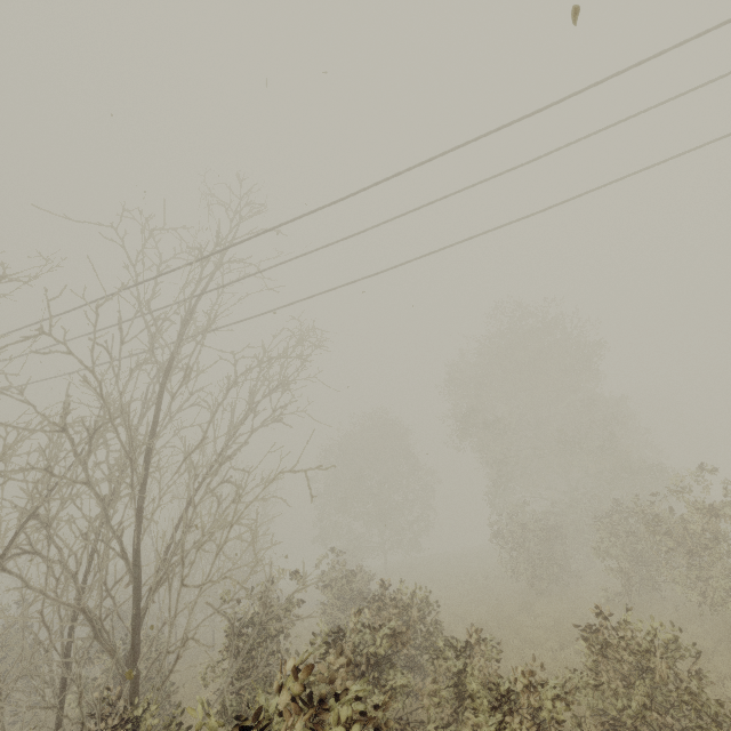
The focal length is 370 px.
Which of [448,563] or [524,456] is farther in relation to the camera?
[448,563]

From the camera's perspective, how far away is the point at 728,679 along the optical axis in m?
7.47

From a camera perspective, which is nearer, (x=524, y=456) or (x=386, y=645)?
(x=386, y=645)

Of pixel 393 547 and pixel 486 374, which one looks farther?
pixel 393 547

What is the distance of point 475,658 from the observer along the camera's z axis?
20.5ft

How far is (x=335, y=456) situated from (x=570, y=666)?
27742mm

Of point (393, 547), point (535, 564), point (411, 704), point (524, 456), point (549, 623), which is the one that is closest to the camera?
point (411, 704)

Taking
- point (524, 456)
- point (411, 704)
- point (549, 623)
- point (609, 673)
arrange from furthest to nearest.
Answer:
1. point (524, 456)
2. point (549, 623)
3. point (411, 704)
4. point (609, 673)

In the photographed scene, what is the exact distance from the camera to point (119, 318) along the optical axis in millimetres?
7797

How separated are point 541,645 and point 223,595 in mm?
9892

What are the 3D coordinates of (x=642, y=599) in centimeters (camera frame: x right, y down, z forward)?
(1022, 862, 1349)

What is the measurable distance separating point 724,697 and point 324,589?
35.5 feet

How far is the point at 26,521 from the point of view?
6.99 metres

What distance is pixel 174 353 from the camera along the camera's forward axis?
31.1 feet

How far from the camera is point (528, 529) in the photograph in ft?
58.7

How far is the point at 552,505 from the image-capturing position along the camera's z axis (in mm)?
22375

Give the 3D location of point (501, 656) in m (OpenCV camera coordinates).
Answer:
(4.04, 8.60, 10.81)

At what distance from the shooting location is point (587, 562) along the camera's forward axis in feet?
68.3

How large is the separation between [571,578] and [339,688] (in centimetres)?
1880

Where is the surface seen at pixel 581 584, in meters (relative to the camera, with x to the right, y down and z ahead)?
(10.50, 10.61, 17.73)

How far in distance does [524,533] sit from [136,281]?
19.2 meters

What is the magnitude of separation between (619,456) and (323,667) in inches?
954
